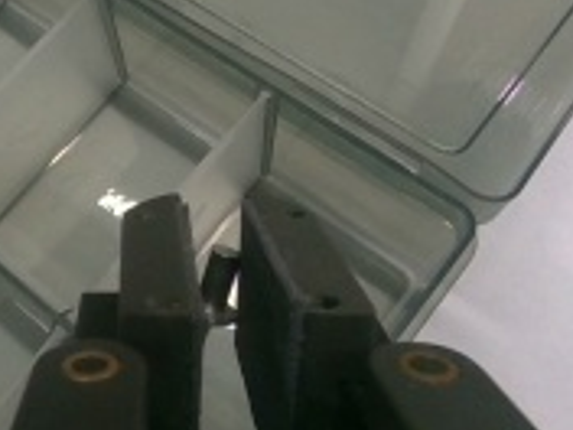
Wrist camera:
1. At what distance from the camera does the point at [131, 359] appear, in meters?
0.073 m.
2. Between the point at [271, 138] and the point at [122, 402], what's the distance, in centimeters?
10.6 cm.
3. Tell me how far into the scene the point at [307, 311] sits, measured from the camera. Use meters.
0.079 m.
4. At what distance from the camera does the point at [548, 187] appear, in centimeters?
19.0 cm.
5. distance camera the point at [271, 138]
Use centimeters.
16.6 cm.
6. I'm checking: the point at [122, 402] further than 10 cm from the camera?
No.
